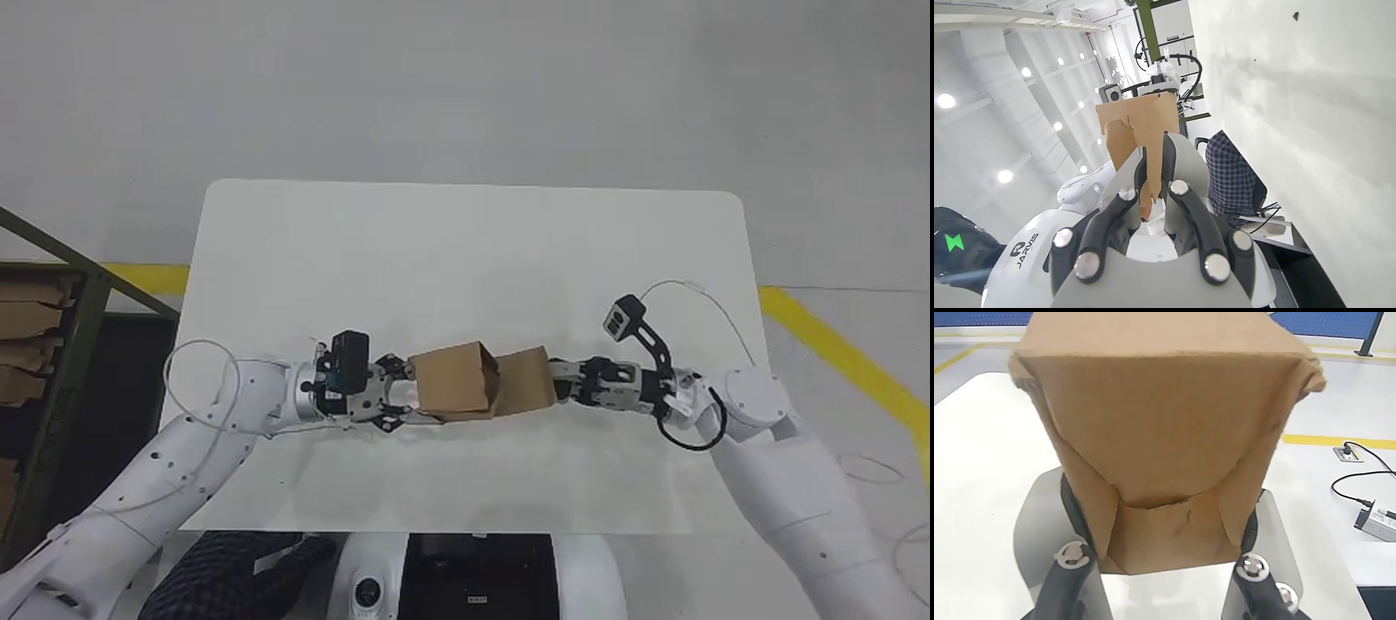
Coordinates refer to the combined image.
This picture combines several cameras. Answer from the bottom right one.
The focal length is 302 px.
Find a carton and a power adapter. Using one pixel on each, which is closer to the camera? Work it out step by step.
Carton: pixel (1161, 398), depth: about 7.3 cm
Power adapter: pixel (1395, 525), depth: about 107.4 cm
Compare the depths: 7.3 < 107.4
Closer: carton
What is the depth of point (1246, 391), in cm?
7.3
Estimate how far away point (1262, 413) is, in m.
0.077
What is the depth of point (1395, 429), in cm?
175.6
